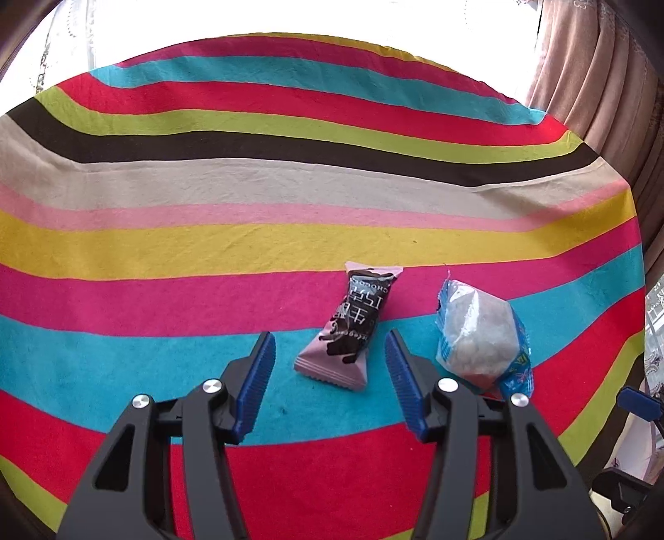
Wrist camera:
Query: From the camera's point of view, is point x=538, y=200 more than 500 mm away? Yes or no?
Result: no
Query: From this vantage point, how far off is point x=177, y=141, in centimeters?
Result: about 20.7 cm
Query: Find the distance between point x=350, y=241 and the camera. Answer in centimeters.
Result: about 19.9 cm
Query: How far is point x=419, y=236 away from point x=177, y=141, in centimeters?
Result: about 26.3 cm
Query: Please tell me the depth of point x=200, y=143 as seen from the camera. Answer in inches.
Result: about 8.5 in
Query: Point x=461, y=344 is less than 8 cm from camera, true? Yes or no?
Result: no
